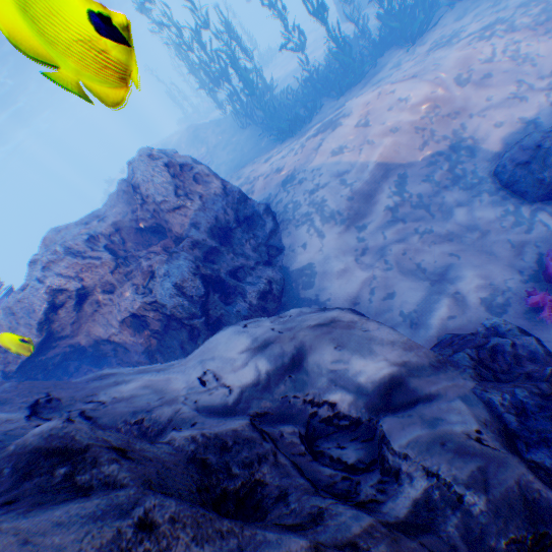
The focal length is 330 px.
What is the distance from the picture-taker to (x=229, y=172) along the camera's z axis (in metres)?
15.6

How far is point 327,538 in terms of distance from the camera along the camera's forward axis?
1618 mm

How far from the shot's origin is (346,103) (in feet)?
38.9

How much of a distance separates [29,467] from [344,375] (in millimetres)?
2532

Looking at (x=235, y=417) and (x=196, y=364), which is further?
(x=196, y=364)

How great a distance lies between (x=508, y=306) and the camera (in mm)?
4859

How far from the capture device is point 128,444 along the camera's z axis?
74.6 inches

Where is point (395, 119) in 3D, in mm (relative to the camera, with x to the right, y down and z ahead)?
(2712, -3521, 7467)

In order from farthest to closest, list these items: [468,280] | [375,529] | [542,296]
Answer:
[468,280] → [542,296] → [375,529]

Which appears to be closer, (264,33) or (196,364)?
(196,364)

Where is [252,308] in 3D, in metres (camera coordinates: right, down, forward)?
(-0.42, 0.60, 5.93)

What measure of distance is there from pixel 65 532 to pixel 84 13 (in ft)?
6.48

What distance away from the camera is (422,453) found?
7.51ft

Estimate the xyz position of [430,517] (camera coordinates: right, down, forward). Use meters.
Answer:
(0.93, 1.46, 1.91)

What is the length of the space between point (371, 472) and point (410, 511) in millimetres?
494

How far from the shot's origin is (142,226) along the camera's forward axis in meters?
7.27

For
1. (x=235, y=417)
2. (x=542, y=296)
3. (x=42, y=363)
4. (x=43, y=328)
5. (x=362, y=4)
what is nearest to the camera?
(x=235, y=417)

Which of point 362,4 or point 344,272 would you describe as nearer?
point 344,272

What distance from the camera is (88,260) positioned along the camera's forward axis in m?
6.06

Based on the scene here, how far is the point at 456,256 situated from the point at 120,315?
19.9 ft

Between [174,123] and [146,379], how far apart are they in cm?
6510

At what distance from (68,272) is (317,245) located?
4603 mm

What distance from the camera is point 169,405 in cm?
309
